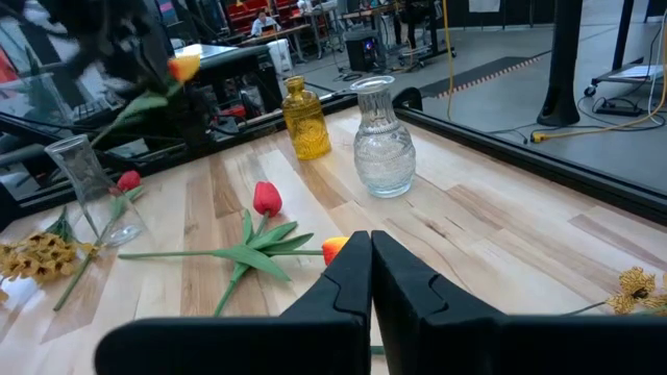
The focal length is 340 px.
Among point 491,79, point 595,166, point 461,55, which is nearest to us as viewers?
point 595,166

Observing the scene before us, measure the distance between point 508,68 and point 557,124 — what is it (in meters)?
1.761

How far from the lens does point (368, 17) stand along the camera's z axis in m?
4.706

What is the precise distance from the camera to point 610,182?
32.2 cm

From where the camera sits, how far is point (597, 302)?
232mm

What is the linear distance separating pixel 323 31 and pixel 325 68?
504 mm

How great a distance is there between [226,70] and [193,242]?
0.851 m

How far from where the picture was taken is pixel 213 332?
0.110 feet

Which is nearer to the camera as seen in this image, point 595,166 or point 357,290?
point 357,290

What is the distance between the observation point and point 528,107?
9.607 ft

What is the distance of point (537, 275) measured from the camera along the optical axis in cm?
26.3

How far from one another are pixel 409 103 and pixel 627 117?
2.637m

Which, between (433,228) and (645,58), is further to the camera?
(645,58)

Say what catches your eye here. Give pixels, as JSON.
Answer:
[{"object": "tall clear vase", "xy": [88, 177]}]

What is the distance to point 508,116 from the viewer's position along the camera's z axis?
2.852 m

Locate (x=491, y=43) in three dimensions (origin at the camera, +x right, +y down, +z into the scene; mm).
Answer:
(2388, -2291, 5203)

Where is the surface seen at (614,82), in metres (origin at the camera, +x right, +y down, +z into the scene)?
(2.431, -0.942, 2.921)

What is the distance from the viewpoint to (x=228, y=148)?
711mm
